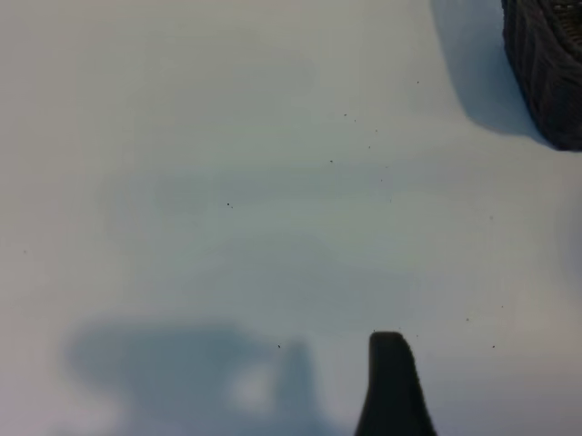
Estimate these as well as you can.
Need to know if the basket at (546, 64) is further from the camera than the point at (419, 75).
Nope
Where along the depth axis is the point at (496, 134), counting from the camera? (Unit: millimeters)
398 mm
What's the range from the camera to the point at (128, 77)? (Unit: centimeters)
43.4 cm
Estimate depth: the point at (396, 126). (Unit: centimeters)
40.3 cm
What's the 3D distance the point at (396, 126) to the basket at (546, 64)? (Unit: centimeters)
11.8 cm
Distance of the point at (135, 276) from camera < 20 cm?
Nope
